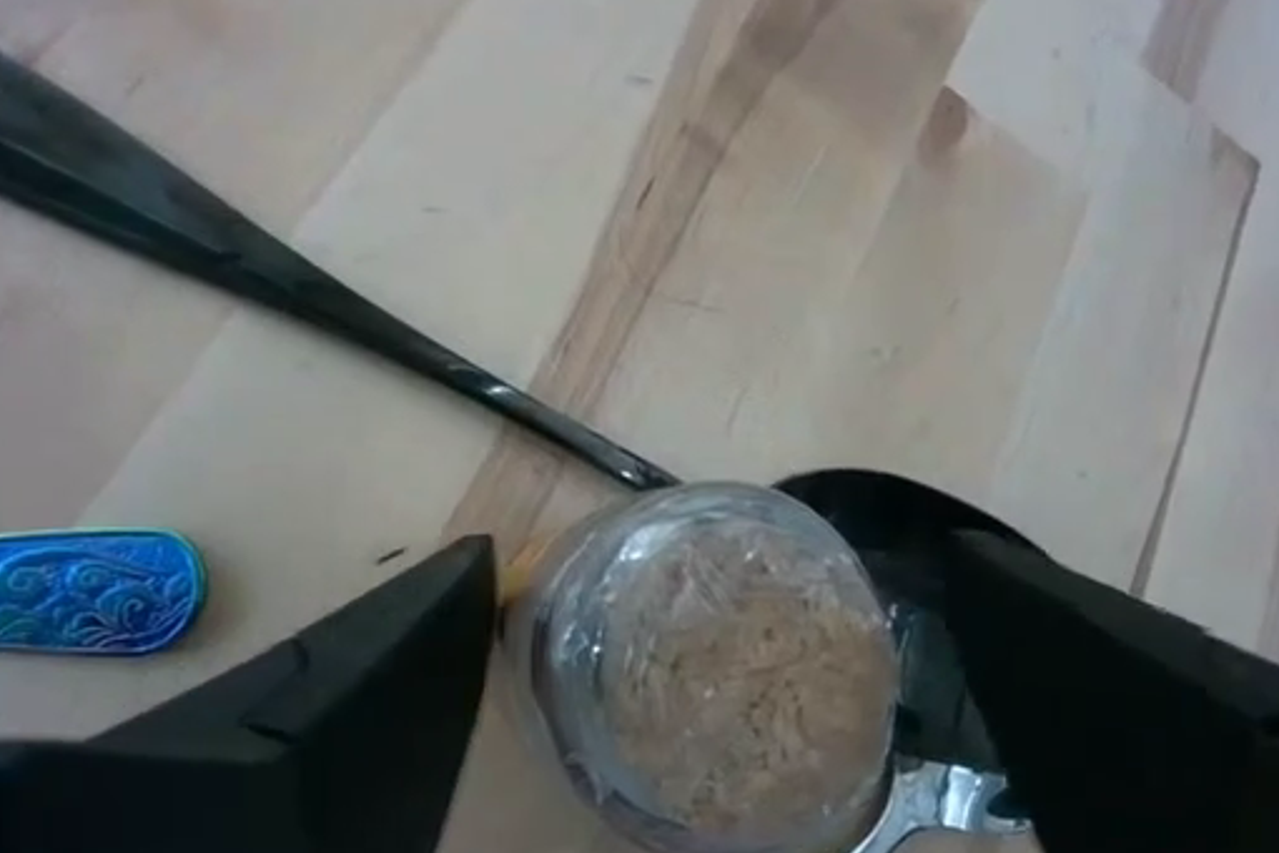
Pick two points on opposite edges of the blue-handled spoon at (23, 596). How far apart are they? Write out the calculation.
Real size ≈ 1.5 cm
Endpoints: (23, 535), (23, 651)
Size in pixels = 651 - 535 = 116 px
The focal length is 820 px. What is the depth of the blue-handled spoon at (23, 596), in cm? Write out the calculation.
Depth = focal length × real size / size in pixels = 820 × 1.5 / 116 = 10.6 cm
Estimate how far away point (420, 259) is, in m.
0.132
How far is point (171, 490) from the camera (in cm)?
11.5
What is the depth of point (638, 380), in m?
0.141
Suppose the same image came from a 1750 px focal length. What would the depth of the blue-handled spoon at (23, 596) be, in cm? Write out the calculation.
Depth = focal length × real size / size in pixels = 1750 × 1.5 / 116 = 22.6 cm
